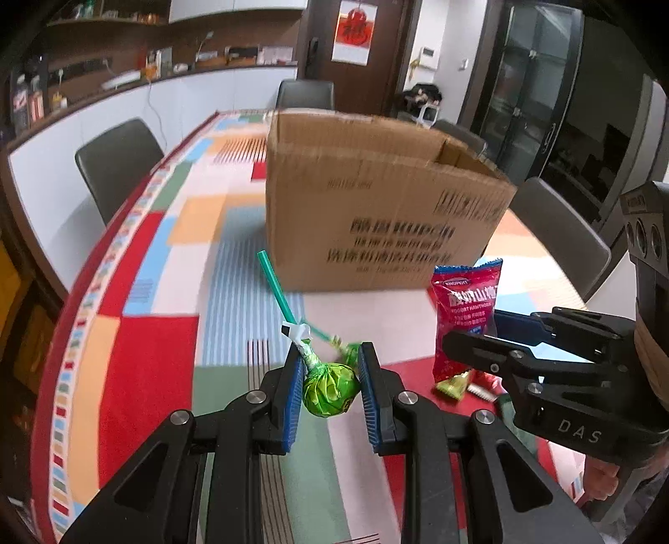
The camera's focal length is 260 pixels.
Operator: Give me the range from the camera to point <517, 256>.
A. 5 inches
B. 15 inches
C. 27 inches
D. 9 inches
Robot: B
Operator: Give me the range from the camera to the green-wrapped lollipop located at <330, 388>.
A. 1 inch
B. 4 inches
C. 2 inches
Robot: B
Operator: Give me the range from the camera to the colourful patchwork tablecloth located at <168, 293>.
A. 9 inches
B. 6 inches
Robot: A
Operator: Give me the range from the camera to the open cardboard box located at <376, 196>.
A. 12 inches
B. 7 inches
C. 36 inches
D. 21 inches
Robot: B
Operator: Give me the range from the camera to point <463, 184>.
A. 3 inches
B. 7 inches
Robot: B
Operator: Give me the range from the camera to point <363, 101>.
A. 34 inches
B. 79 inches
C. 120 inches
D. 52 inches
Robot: B
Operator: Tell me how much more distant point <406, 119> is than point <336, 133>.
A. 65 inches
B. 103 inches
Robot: A
